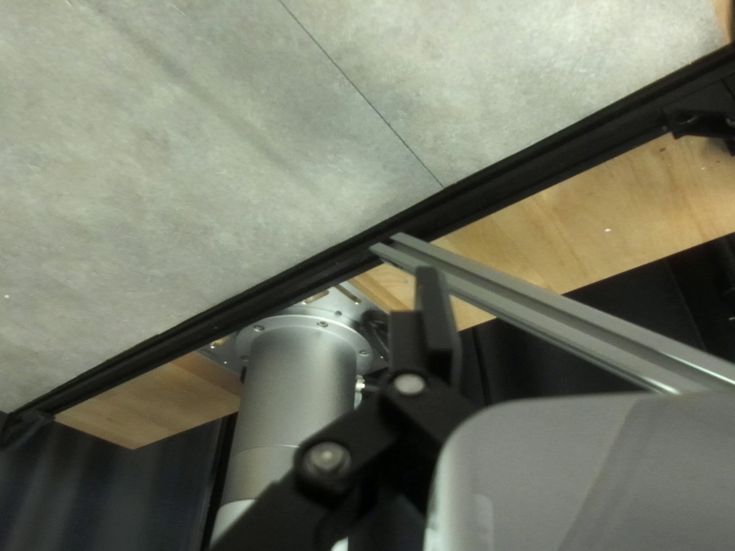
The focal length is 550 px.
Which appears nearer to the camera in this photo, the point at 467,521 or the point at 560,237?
the point at 467,521

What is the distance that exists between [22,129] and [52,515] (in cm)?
51.5

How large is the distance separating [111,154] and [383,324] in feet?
0.819

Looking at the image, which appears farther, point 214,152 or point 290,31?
point 214,152

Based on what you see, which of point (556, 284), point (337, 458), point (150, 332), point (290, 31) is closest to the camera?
point (337, 458)

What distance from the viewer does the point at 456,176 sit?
345 mm

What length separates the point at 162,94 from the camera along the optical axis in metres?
0.307

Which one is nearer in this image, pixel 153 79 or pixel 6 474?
pixel 153 79

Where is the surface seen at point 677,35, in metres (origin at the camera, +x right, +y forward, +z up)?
(0.151, 0.270, 0.117)

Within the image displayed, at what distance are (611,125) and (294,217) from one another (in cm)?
20.2

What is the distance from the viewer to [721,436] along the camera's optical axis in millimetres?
75

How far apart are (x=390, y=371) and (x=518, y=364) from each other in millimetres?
607

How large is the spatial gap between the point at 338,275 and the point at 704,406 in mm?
321

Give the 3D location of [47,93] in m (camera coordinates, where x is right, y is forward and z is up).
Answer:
(-0.181, 0.308, 0.103)

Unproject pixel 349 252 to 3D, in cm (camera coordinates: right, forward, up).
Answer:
(-1.2, 38.3, 1.6)

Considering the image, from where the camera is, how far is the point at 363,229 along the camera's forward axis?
0.384 meters

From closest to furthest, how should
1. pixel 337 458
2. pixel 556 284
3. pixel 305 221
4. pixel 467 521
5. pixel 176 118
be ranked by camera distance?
1. pixel 467 521
2. pixel 337 458
3. pixel 176 118
4. pixel 305 221
5. pixel 556 284

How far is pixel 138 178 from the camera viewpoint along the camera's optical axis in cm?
35.5

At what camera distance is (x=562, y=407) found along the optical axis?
0.271ft

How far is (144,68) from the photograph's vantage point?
294 mm

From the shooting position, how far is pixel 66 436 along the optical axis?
2.259 feet

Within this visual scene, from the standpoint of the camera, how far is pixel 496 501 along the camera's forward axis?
0.070 metres

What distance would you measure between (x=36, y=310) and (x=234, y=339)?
0.176 metres
